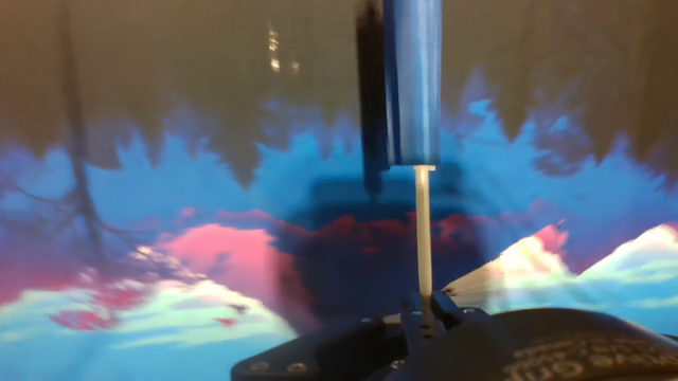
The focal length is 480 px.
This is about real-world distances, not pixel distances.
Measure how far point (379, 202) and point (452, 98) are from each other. The distance is about 12.9 cm.
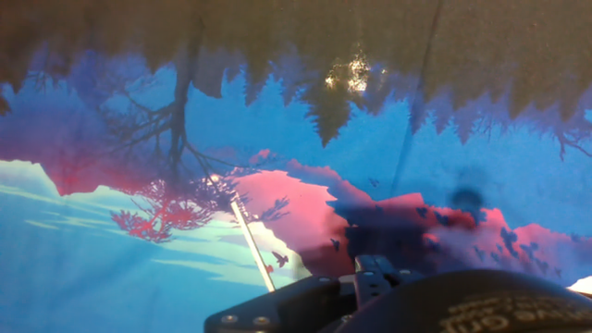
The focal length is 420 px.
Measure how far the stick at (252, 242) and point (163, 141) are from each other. The distance is about 14.2 cm.
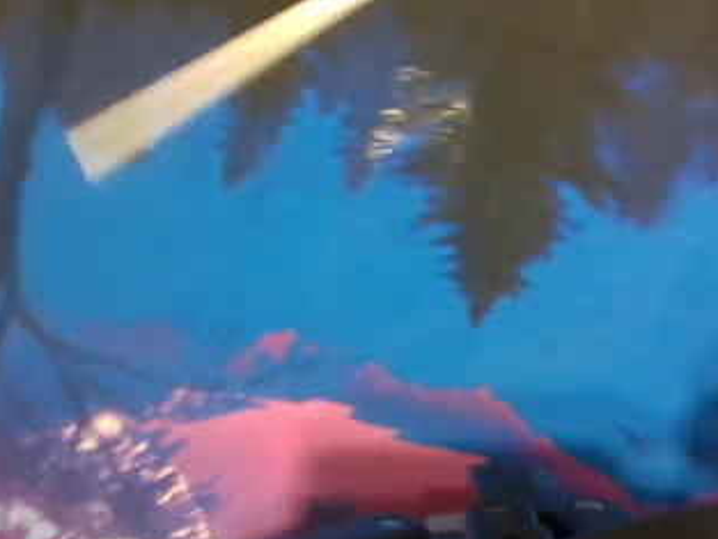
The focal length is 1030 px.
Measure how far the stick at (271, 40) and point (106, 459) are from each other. The distance is about 14.3 cm.
